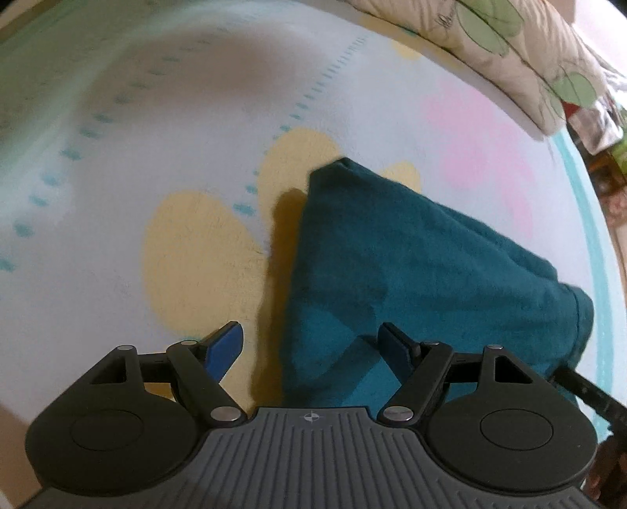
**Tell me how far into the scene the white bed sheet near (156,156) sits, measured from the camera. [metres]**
0.150m

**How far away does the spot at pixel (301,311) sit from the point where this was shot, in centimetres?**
13.6cm

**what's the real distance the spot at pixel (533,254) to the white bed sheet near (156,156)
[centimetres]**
30.5cm

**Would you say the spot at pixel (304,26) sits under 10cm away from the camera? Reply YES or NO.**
NO

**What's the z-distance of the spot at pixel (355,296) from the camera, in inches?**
5.6in

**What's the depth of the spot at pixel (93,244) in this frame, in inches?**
4.9in

